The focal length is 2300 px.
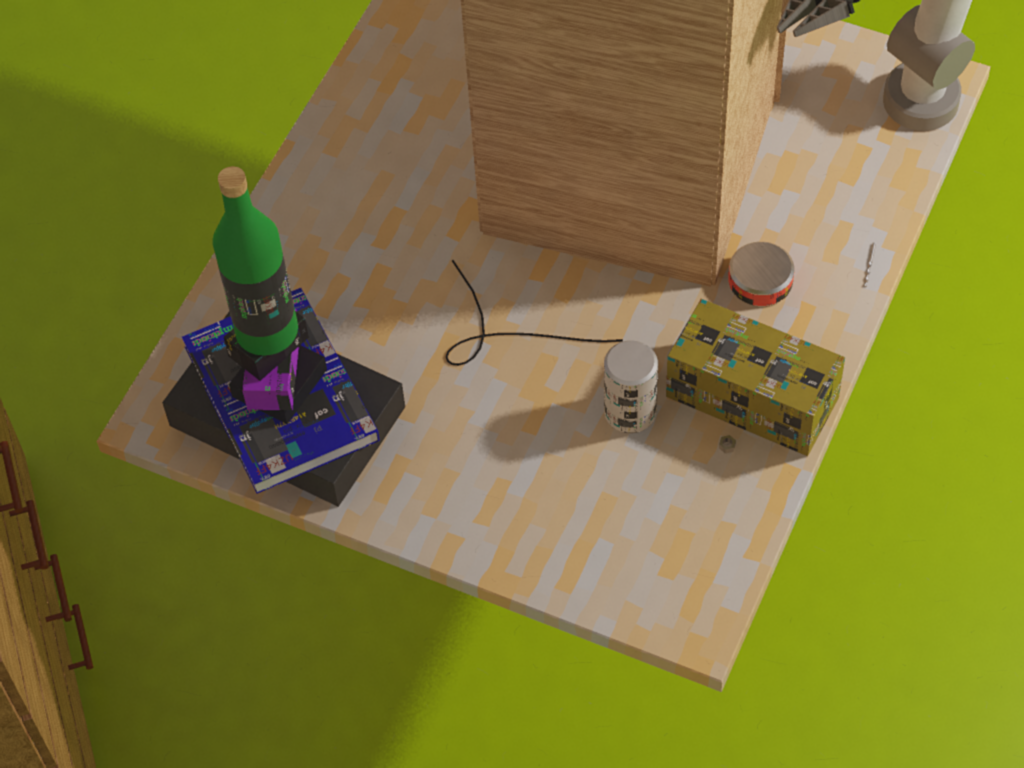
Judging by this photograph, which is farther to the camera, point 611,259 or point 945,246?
point 945,246

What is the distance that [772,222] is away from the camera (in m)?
3.086

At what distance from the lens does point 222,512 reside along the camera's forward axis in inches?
142.04

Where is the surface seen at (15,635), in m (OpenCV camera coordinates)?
(-0.606, 0.307, 2.811)

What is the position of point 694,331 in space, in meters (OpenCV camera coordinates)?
(0.228, -0.066, 2.881)

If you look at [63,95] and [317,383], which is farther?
[63,95]

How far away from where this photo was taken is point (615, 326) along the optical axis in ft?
9.864

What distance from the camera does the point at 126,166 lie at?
156.66 inches

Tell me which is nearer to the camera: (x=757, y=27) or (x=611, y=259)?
(x=757, y=27)

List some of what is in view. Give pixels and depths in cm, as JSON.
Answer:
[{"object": "bottle", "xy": [253, 271], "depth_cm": 261.3}]

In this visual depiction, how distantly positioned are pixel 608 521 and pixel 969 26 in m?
1.617

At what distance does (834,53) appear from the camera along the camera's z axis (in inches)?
127.44

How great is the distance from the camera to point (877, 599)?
3485 mm

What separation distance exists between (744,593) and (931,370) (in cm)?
102.3

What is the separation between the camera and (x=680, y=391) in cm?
291.7

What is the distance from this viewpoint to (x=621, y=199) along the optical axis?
2.932 metres

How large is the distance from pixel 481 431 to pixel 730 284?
0.388 meters

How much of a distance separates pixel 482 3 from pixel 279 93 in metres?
1.413
